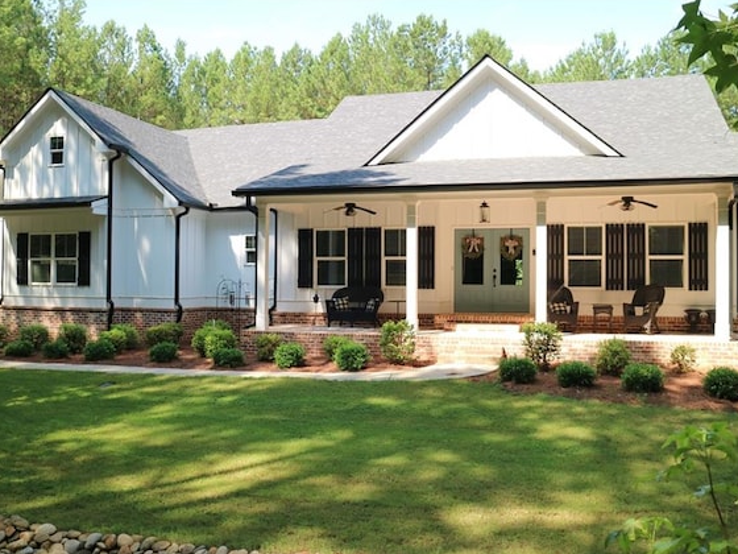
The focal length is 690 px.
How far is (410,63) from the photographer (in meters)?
38.8

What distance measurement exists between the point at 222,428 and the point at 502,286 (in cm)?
973

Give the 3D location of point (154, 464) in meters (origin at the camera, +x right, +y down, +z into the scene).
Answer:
(-2.26, 1.98, 7.32)

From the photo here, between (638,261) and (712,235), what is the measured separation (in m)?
1.62

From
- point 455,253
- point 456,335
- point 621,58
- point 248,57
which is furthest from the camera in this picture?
point 248,57

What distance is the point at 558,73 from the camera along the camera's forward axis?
129 feet

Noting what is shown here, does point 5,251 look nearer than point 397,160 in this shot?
No

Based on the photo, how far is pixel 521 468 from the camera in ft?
22.8

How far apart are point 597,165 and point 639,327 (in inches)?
139

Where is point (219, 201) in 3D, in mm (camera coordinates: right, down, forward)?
(-4033, -2045, 18735)

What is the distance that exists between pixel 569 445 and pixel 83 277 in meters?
14.4

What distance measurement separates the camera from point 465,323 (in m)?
15.3

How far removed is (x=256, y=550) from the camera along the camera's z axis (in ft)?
16.8

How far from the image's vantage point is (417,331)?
14.2 metres

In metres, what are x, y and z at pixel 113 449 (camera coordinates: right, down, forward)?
(-2.92, 1.97, 7.95)

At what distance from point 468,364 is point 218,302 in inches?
315

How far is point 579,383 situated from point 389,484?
541 cm

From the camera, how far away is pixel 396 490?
6350 millimetres

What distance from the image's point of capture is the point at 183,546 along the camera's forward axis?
5.24 m

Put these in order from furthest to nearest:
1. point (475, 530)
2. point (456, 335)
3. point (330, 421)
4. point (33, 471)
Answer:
1. point (456, 335)
2. point (330, 421)
3. point (33, 471)
4. point (475, 530)

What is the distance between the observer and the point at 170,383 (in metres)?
12.2

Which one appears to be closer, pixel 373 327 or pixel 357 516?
pixel 357 516
